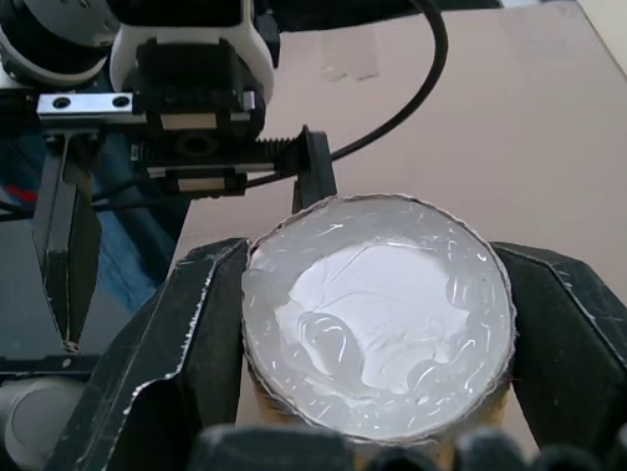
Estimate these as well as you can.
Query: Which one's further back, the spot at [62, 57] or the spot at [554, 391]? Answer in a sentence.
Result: Between the spot at [554, 391] and the spot at [62, 57], the one that lies farther from the camera is the spot at [62, 57].
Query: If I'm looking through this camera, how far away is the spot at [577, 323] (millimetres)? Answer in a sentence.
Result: Along the camera's viewing axis, the spot at [577, 323] is 66 millimetres out.
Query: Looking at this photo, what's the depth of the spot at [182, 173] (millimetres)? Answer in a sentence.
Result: The camera sees the spot at [182, 173] at a depth of 196 millimetres.
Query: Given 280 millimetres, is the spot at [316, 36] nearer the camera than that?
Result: no
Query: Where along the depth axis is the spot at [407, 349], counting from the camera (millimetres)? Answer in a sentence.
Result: Looking through the camera, the spot at [407, 349] is about 88 millimetres away.
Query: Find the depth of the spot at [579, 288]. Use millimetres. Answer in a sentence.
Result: In this image, the depth of the spot at [579, 288] is roughly 71 millimetres.
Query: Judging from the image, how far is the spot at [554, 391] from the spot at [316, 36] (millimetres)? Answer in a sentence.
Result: The direct distance between the spot at [554, 391] and the spot at [316, 36] works out to 561 millimetres.
